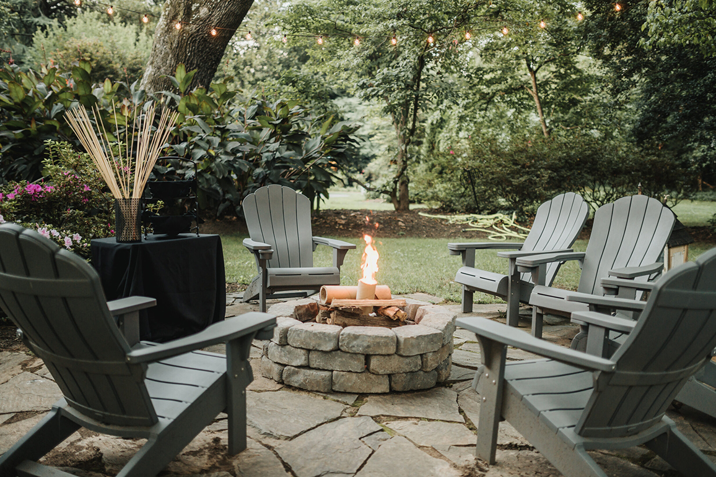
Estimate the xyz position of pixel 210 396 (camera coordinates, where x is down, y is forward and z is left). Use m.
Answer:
(0.56, 1.77, 0.52)

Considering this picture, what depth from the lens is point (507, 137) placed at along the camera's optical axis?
11.7 metres

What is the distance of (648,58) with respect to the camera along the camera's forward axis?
9763mm

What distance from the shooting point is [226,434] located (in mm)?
2106

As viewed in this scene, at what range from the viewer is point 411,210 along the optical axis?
11301 millimetres

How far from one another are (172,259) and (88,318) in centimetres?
164

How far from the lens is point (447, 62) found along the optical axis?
1015 cm

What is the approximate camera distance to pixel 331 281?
3.69 meters

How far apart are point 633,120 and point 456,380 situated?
36.8 feet

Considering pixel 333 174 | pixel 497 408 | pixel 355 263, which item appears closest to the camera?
pixel 497 408

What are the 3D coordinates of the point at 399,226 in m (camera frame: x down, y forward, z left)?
(-0.21, 8.96, -0.76)

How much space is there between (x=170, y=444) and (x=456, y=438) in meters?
1.15

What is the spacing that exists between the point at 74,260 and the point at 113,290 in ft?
5.39

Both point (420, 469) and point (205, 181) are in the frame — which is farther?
point (205, 181)

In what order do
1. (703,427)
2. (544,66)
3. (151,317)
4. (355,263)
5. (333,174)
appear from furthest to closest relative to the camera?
(544,66)
(333,174)
(355,263)
(151,317)
(703,427)

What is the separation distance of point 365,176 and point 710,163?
12.9 m

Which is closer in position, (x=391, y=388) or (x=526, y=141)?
(x=391, y=388)

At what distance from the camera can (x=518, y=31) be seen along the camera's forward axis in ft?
31.9

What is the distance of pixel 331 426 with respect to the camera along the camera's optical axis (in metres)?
2.18

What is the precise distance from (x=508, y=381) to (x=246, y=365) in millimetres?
981

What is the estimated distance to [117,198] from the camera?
2862mm

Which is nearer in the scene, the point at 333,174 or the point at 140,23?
the point at 333,174

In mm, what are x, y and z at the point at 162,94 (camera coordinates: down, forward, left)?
(-1952, 6739, 2641)
